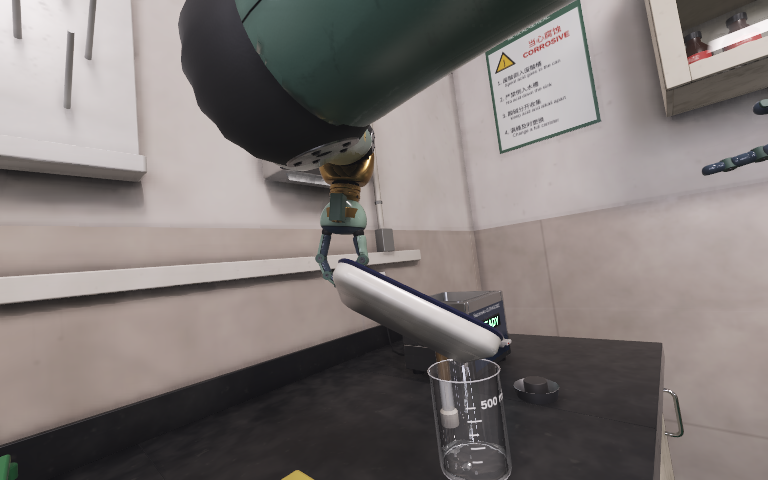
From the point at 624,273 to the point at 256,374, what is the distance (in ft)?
4.408

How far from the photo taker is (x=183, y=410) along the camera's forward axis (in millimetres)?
614

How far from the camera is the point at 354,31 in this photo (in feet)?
0.296

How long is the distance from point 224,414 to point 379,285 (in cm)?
55.7

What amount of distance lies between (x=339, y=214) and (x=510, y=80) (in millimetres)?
1527

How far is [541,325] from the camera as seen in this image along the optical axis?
1442 mm

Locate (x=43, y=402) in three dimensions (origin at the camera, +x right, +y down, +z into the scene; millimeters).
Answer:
(-530, 253, 493)

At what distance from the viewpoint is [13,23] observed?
50.6 centimetres

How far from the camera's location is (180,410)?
61.0cm

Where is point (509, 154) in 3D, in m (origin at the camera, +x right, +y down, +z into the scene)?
(0.606, -0.413, 1.532)

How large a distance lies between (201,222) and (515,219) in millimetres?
1318

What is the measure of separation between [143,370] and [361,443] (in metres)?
0.431

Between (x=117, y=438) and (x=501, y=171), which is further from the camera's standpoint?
(x=501, y=171)

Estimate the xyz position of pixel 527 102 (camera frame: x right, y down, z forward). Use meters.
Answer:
(0.664, -0.637, 1.467)

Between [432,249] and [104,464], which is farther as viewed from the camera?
[432,249]

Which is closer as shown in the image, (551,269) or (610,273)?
(610,273)

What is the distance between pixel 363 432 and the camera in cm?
51.2

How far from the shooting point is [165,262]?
0.636 meters

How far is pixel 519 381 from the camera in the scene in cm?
60.5

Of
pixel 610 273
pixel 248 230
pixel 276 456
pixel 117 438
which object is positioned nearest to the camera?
pixel 276 456

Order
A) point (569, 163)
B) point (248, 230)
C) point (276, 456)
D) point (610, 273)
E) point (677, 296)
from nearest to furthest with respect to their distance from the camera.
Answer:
1. point (276, 456)
2. point (248, 230)
3. point (677, 296)
4. point (610, 273)
5. point (569, 163)

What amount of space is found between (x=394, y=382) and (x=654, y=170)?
122.9cm

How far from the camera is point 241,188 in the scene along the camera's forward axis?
778 millimetres
